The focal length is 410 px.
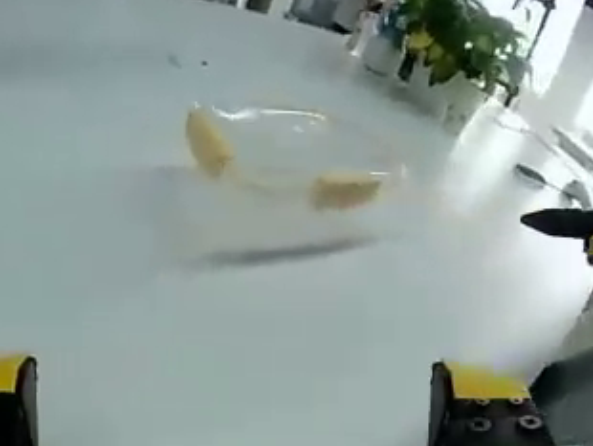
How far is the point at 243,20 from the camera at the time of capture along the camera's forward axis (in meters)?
0.98

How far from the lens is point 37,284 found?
0.20 metres

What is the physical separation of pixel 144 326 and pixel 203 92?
1.189ft

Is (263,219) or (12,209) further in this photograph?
(263,219)

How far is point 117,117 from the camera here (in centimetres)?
37.2

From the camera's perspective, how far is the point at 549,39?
163.77 inches

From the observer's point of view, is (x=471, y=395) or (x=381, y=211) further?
(x=381, y=211)

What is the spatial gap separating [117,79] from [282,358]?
15.20 inches

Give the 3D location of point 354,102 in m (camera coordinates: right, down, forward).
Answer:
(0.110, -0.217, 0.714)

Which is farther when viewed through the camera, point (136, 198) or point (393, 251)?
point (393, 251)

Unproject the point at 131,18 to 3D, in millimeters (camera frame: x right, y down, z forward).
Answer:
(-315, -395, 666)

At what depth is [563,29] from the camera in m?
4.00

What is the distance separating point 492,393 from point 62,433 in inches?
6.84

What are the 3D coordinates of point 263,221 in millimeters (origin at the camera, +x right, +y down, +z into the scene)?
(-28, -1, 333)

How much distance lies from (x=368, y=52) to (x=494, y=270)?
0.80 m

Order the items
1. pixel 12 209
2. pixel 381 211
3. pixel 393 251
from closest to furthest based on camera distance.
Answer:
pixel 12 209 < pixel 393 251 < pixel 381 211

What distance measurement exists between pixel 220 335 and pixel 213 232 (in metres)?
0.09

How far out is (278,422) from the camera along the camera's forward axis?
0.20 metres

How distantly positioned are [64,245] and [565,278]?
1.985 ft

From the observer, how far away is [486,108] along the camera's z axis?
1372mm

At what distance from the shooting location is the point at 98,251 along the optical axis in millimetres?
238

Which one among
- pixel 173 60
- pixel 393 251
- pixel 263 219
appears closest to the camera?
pixel 263 219

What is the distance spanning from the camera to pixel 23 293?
7.48 inches
